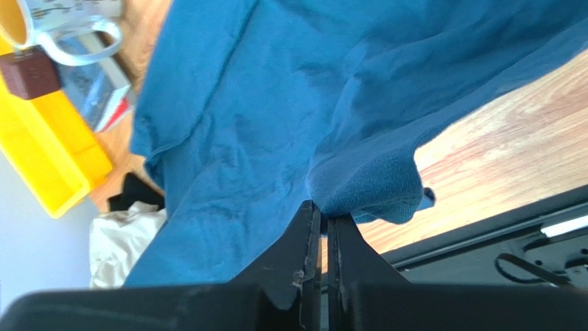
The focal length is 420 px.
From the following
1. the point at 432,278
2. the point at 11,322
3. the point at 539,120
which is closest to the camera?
the point at 11,322

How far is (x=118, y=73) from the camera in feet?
1.93

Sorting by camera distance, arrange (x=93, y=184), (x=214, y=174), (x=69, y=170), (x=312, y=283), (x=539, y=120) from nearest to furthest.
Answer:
1. (x=312, y=283)
2. (x=539, y=120)
3. (x=214, y=174)
4. (x=93, y=184)
5. (x=69, y=170)

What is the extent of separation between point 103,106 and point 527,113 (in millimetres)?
554

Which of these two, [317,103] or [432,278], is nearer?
[317,103]

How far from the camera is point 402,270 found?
47.7cm

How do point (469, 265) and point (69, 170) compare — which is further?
point (69, 170)

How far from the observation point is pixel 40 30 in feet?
1.57

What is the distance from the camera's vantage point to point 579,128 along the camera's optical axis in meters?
0.30

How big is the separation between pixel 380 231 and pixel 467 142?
0.15m

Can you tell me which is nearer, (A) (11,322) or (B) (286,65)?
(A) (11,322)

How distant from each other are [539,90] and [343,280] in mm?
300

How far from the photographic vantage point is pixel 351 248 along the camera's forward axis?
9.7cm

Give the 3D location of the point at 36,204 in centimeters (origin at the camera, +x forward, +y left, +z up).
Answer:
(91.7, 53.1, -8.1)

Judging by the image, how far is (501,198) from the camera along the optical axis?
1.199ft

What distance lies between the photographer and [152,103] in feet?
1.81

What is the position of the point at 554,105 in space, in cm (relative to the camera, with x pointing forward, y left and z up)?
(30.4, -19.8, 4.6)

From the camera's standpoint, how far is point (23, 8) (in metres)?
0.46

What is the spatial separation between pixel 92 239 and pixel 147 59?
36.9cm

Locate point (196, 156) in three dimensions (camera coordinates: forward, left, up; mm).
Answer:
(542, 121, 12)

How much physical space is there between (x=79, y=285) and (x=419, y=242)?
0.76m

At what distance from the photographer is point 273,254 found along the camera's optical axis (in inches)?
3.73

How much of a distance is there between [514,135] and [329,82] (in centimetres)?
17.3
